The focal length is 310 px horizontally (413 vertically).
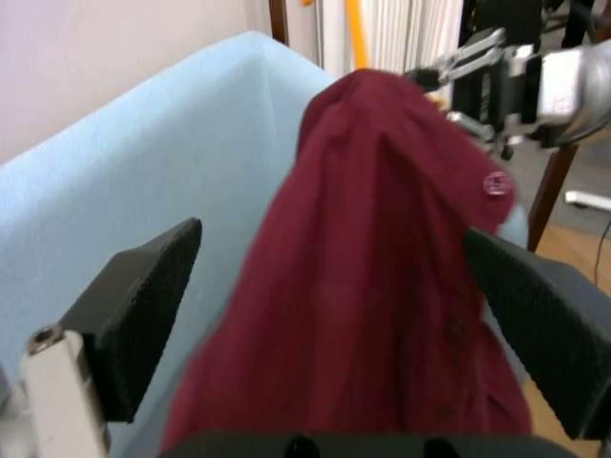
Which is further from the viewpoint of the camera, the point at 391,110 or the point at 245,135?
the point at 245,135

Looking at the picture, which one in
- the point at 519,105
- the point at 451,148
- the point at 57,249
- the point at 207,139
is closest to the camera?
the point at 451,148

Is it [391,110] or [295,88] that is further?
[295,88]

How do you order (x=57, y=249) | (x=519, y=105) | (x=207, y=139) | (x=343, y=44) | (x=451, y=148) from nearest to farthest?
(x=451, y=148) → (x=519, y=105) → (x=57, y=249) → (x=207, y=139) → (x=343, y=44)

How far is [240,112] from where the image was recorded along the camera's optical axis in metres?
0.679

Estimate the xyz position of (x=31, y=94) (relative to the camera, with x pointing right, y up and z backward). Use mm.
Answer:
(-417, 159, -468)

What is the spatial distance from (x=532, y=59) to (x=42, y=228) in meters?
0.595

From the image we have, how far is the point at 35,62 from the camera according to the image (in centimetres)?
46.4

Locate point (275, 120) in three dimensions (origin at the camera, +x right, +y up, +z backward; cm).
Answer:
(-6.8, 20.7, -76.1)

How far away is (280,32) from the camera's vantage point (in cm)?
79.4

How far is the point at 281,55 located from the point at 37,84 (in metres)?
0.463

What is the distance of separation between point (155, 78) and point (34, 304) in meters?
0.349

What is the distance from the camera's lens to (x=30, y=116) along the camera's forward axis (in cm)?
47.2

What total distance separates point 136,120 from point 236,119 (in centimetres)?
21.1

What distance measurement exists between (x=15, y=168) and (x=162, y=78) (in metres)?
0.259

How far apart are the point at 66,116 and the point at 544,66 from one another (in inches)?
26.29

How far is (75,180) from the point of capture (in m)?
0.444

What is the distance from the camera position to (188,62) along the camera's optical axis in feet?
2.069

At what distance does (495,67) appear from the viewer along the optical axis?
0.957ft

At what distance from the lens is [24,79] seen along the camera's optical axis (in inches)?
17.96

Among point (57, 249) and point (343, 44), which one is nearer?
point (57, 249)

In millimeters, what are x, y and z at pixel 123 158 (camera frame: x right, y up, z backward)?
(-287, 89, -490)

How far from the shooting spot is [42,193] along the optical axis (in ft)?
1.367
